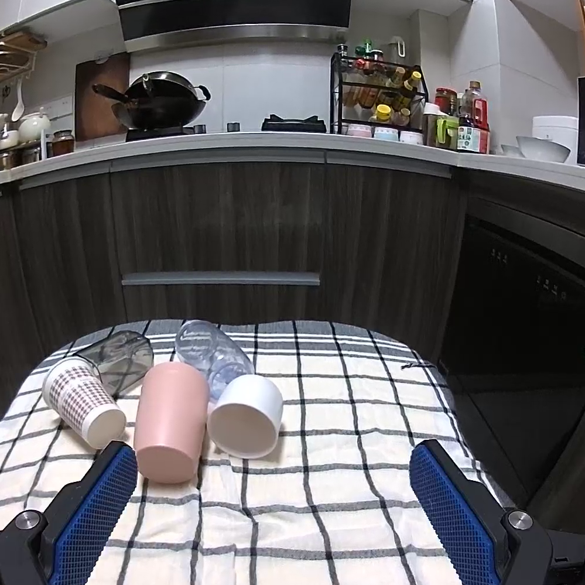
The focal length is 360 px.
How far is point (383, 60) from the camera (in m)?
1.015
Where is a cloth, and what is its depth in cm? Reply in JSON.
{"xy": [297, 557], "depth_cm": 24.3}
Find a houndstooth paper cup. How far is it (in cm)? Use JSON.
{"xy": [84, 400], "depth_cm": 32.5}
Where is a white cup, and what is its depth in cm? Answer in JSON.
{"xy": [247, 417], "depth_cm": 31.8}
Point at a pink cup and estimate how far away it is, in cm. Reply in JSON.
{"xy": [171, 421], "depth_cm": 30.3}
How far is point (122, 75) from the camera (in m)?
1.112
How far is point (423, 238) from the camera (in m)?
0.923
